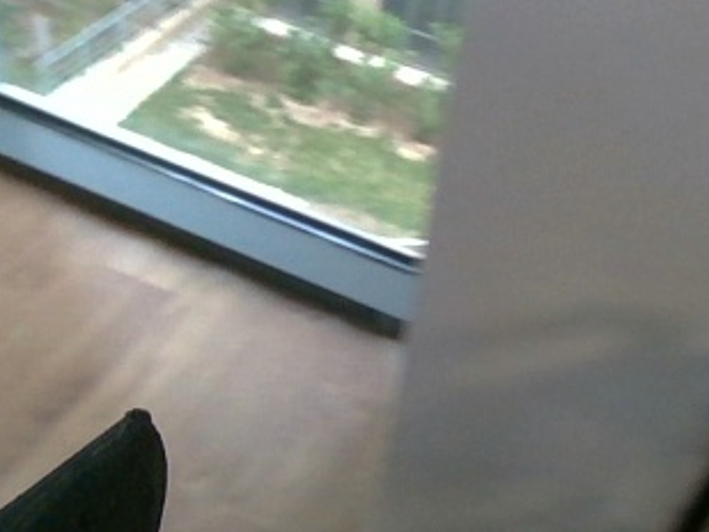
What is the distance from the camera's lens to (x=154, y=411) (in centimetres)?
100.0

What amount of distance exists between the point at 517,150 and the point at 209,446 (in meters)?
0.619

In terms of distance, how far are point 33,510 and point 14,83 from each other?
1327mm

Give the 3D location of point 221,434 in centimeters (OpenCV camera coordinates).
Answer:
(-13.8, 17.7, 98.4)

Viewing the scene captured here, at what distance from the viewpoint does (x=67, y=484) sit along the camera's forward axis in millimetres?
87

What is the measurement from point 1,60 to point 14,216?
0.235 meters

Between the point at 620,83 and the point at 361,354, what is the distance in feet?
2.375

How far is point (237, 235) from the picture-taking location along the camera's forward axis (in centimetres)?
120.7

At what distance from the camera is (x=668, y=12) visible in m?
0.366

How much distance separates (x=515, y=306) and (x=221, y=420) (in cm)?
55.2

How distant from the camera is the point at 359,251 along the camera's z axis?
1.207 m

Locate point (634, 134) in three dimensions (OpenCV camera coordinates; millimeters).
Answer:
(128, -60, 408)

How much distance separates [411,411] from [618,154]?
27.4cm

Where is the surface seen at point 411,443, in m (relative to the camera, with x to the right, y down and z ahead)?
(0.042, 0.127, 0.657)

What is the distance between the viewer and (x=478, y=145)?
0.461 m

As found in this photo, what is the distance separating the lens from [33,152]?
1288mm

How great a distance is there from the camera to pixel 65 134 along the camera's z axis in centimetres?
131.6

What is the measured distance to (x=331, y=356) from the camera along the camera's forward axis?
108.1 cm
